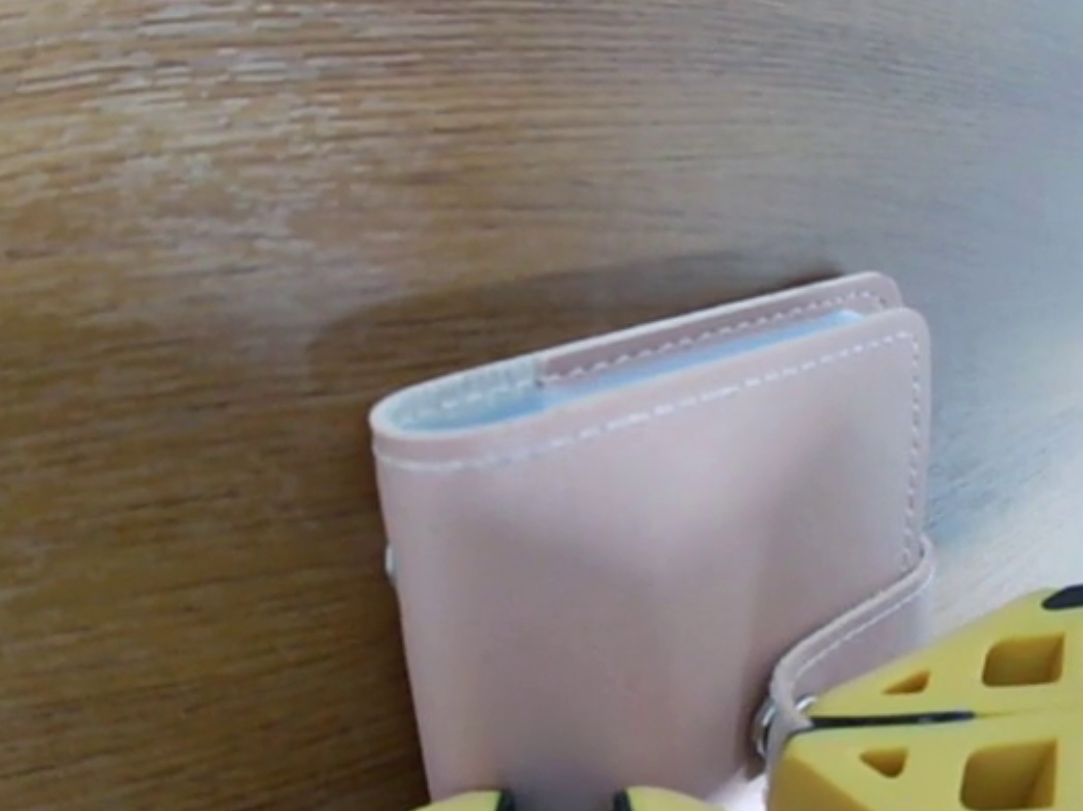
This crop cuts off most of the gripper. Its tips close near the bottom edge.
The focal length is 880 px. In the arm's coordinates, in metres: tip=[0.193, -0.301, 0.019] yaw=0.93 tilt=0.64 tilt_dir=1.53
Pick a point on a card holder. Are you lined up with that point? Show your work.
Card holder: at (633, 515)
Spot straight below the gripper: (593, 808)
Error right in the image ≈ 0.003 m
Error up in the image ≈ 0.036 m
Image right, in the arm's axes = (cos(yaw), sin(yaw)) = (cos(0.93), sin(0.93)) = (0.598, 0.802)
Image up, in the arm's axes = (-sin(yaw), cos(yaw)) = (-0.802, 0.598)
Move = error right × image right + error up × image up = 0.003 × (0.598, 0.802) + 0.036 × (-0.802, 0.598) = (-0.027, 0.024) m
Goal = tip + move = (0.193, -0.301) + (-0.027, 0.024) = (0.166, -0.277) m
Distance to move = √((-0.027)² + 0.024²) = 0.036 m
Lined up (within 0.02 m)? 0.036 ≥ 0.02, so no
